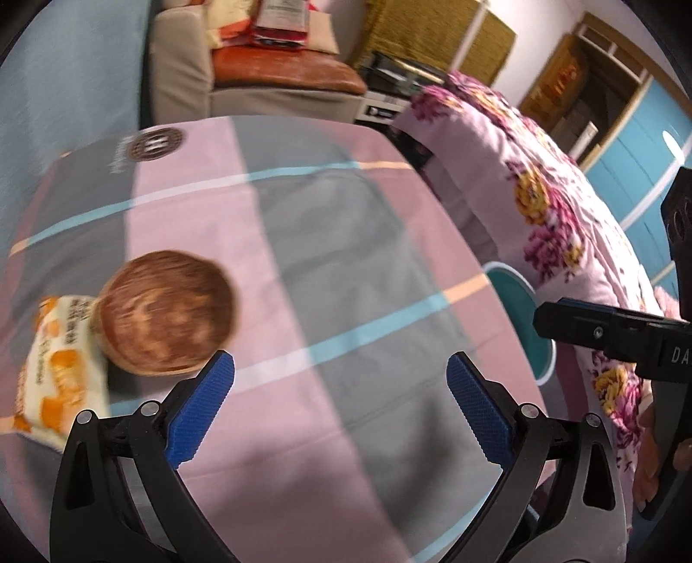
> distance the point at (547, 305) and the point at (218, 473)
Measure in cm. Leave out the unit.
22.0
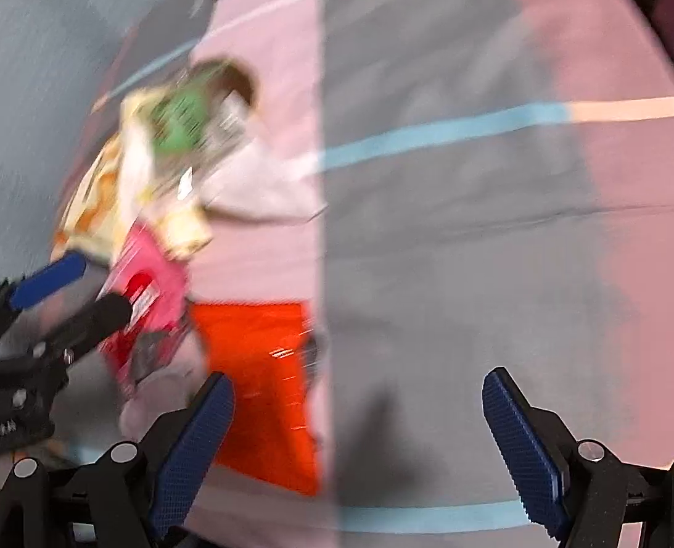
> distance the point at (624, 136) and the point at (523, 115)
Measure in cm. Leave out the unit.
6.4
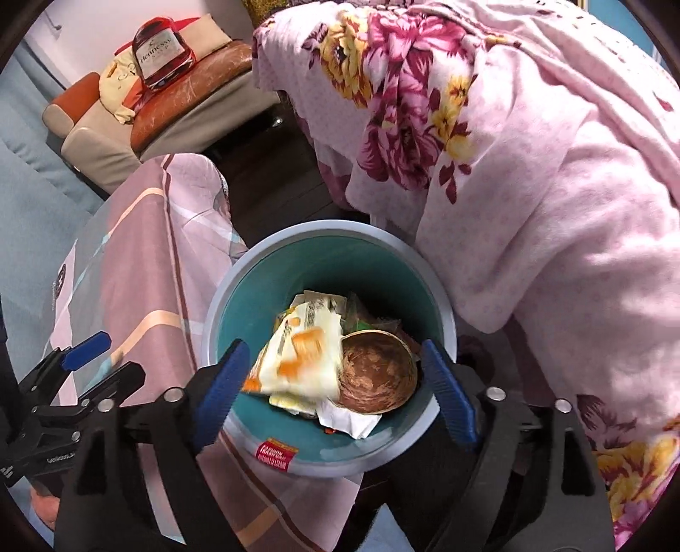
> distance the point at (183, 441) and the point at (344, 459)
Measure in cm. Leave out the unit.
17.0
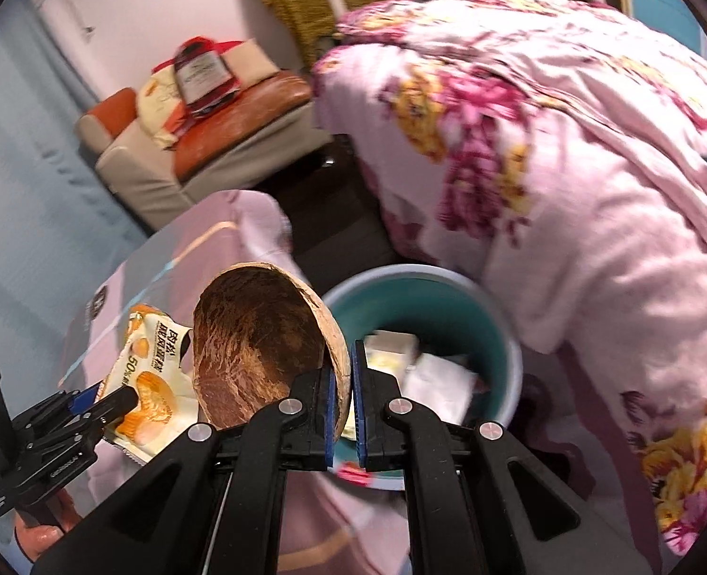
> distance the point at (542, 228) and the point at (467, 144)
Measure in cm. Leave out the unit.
11.3
